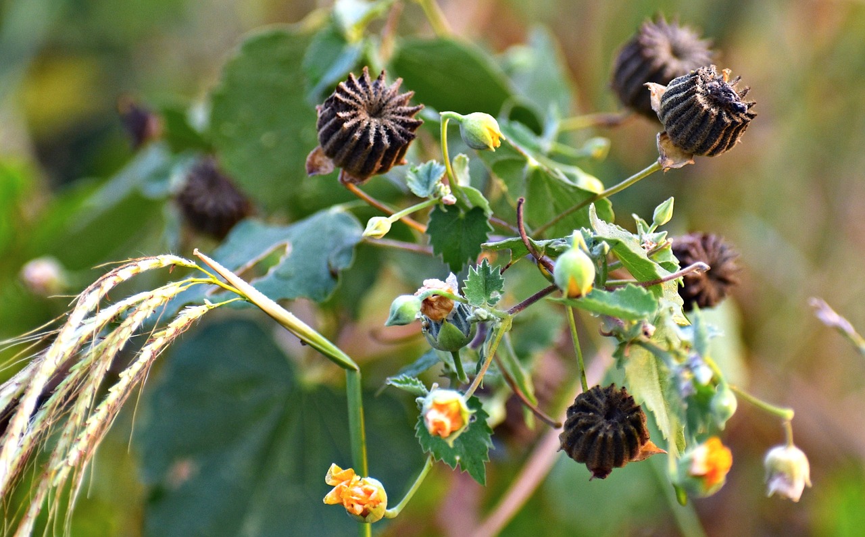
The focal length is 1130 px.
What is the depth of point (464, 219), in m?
0.19
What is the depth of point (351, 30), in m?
0.23
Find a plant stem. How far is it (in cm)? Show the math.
Position in the image: (283, 315)
Edges: (193, 252), (359, 369)
Apparent size = sqrt((359 - 193)**2 + (369 - 252)**2) = 203 px
Actual size ~ 3.1 cm
Depth = focal length * actual size / apparent size = 1130 * 3.1 / 203 = 17.3 cm
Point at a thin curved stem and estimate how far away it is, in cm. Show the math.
Position in the image: (601, 195)
Edges: (534, 231), (660, 164)
Apparent size = sqrt((660 - 534)**2 + (231 - 164)**2) = 143 px
Actual size ~ 2.2 cm
Depth = focal length * actual size / apparent size = 1130 * 2.2 / 143 = 17.4 cm
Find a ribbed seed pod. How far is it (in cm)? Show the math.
Position in the image: (366, 126)
Edges: (340, 179), (397, 79)
Apparent size = sqrt((397 - 340)**2 + (179 - 79)**2) = 115 px
Actual size ~ 1.8 cm
Depth = focal length * actual size / apparent size = 1130 * 1.8 / 115 = 17.7 cm
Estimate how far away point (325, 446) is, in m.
0.24
